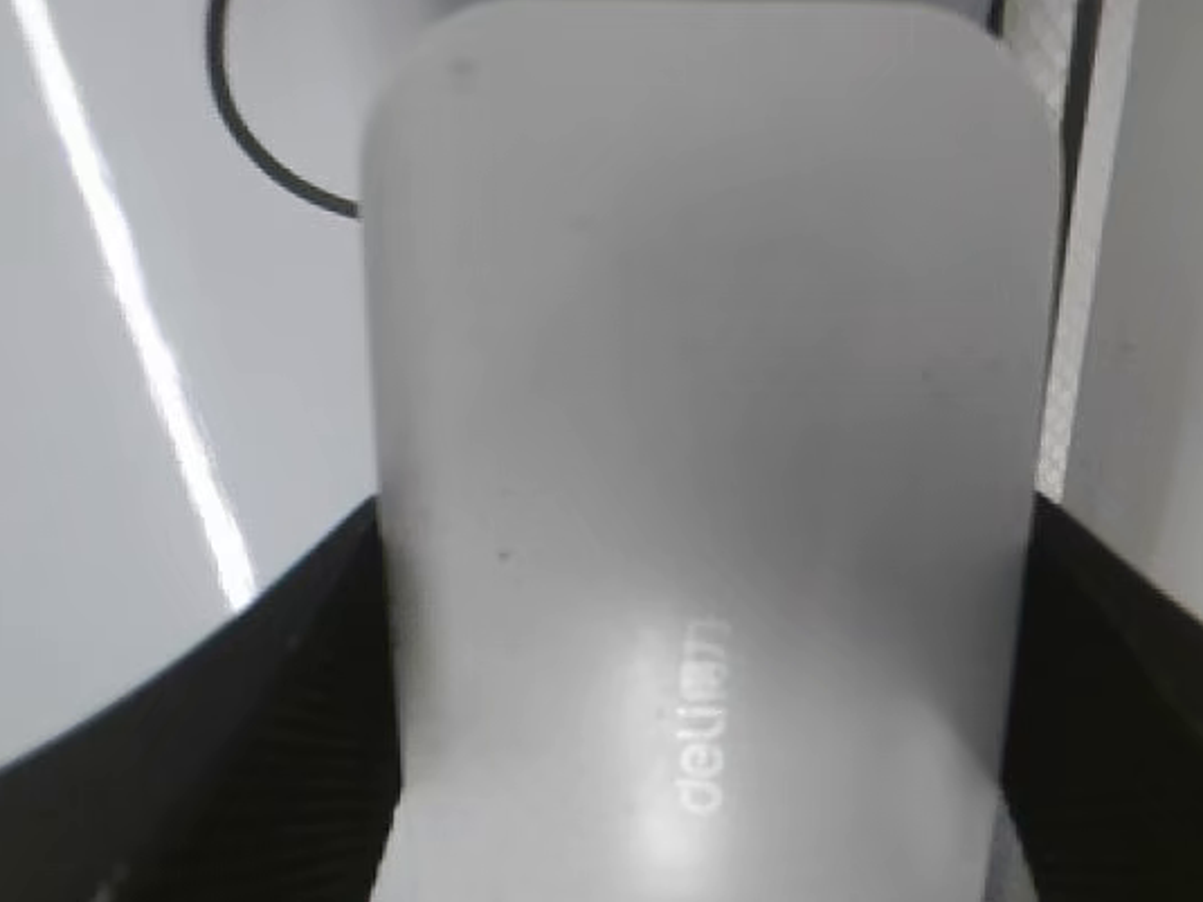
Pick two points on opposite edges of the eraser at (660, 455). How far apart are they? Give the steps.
Real span ≈ 6.0 cm
Opposite edges: (381, 455), (1033, 455)
Span in the image = 1033 - 381 = 652 px
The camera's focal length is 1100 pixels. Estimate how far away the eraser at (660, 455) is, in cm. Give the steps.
Distance = focal length · real span / span in the image = 1100 · 6.0 / 652 = 10.1 cm
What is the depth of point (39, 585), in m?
0.219
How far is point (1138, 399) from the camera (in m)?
0.195
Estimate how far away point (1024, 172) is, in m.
0.096
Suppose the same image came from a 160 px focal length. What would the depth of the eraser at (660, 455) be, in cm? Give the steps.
Distance = focal length · real span / span in the image = 160 · 6.0 / 652 = 1.5 cm
